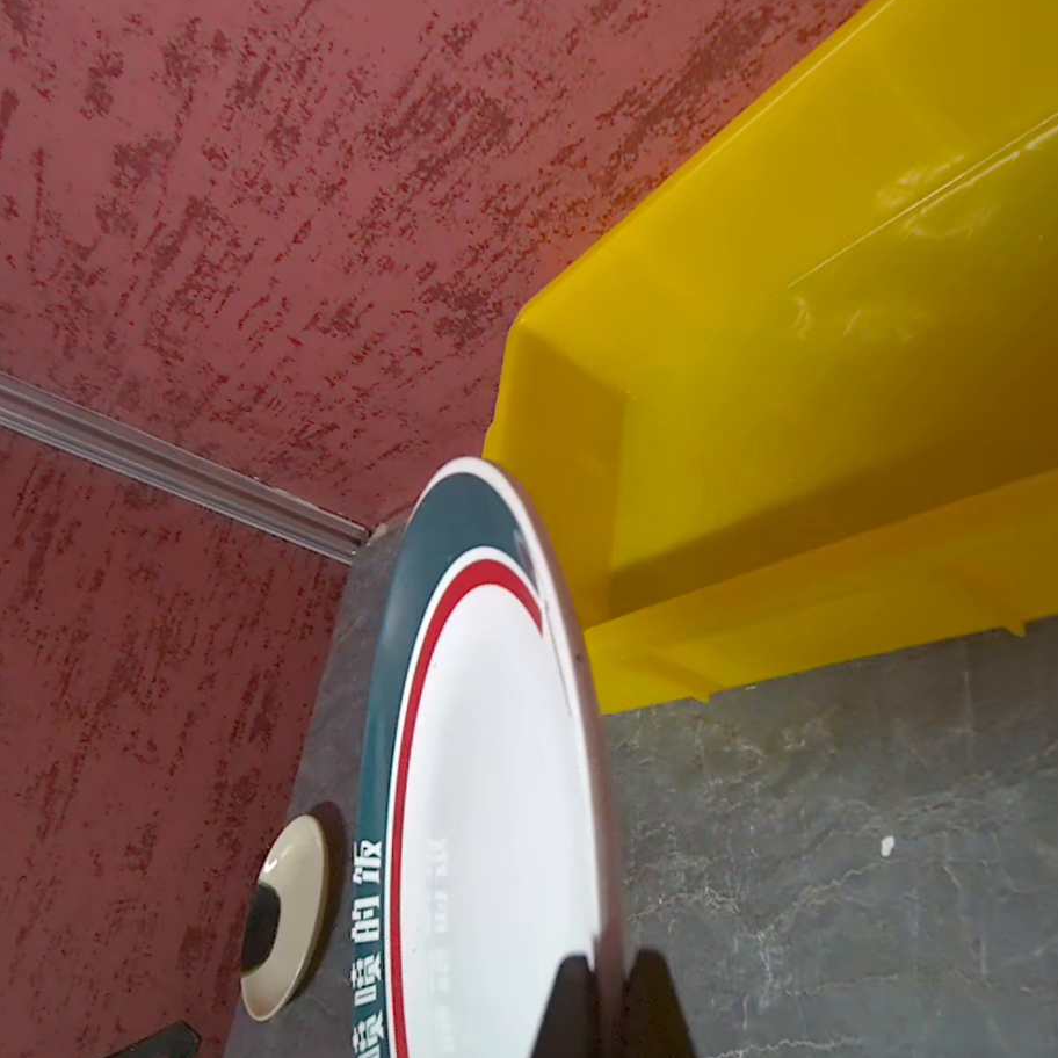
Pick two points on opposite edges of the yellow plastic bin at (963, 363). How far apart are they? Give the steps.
Physical span: about 24.4 cm
Edges: (845, 26), (996, 626)
Span in pixels = sqrt((996 - 845)^2 + (626 - 26)^2) = 619 px
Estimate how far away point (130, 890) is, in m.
0.74
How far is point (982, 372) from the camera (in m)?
0.34
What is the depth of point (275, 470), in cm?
83.2
